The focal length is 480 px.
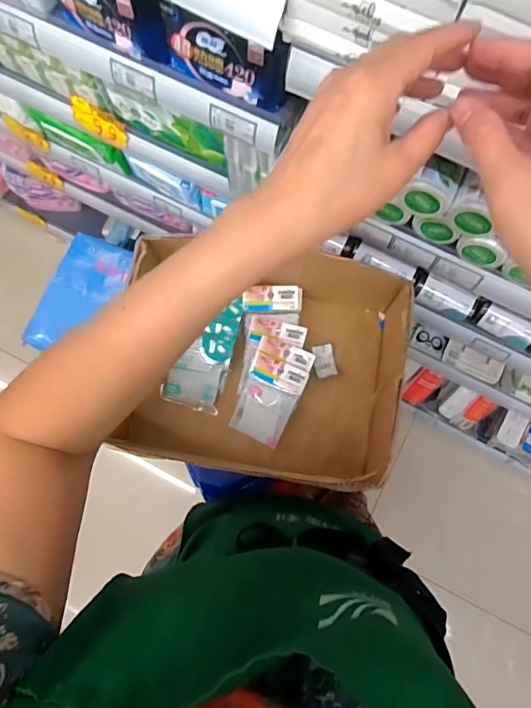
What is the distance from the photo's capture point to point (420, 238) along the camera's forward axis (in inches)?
25.55

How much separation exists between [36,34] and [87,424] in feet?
2.064

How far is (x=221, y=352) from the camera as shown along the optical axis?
0.713 meters

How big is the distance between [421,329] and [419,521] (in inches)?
24.73

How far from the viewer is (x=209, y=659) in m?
0.236

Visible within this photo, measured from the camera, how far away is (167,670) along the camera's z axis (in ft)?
0.750

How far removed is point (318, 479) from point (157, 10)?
0.562 metres

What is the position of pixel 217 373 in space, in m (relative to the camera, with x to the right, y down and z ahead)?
(-0.072, 0.029, 0.717)

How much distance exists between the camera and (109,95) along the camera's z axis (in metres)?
0.728

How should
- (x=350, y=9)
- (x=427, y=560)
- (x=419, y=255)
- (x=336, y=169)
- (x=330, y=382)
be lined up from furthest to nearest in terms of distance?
(x=427, y=560) → (x=330, y=382) → (x=419, y=255) → (x=350, y=9) → (x=336, y=169)

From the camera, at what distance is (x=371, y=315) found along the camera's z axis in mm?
762

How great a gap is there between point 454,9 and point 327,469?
1.855 feet

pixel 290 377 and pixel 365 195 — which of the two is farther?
pixel 290 377

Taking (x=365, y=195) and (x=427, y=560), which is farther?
(x=427, y=560)

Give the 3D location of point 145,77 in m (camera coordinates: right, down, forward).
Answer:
(-0.151, -0.348, 0.604)

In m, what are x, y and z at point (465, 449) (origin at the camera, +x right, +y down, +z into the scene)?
(0.543, 0.259, 1.303)

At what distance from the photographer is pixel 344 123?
23.8 centimetres

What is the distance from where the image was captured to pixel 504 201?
0.238 m

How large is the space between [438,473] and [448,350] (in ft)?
1.517

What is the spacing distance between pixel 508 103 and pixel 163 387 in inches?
22.70

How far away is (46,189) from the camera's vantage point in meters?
1.319

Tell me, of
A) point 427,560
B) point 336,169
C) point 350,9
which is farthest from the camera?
point 427,560

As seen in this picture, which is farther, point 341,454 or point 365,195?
point 341,454
